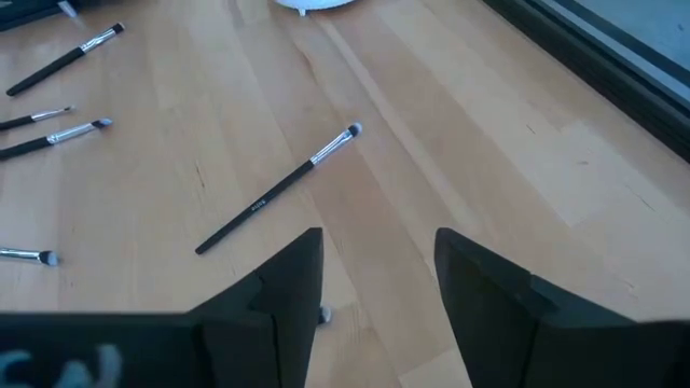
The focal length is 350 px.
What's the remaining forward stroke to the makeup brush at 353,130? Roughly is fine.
~0.19 meters

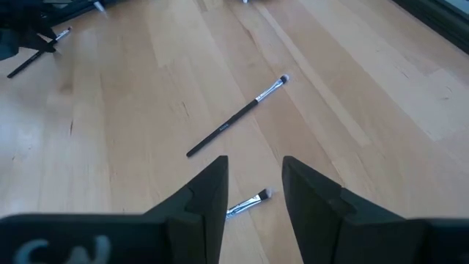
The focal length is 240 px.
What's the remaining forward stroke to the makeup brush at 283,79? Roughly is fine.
~0.21 meters

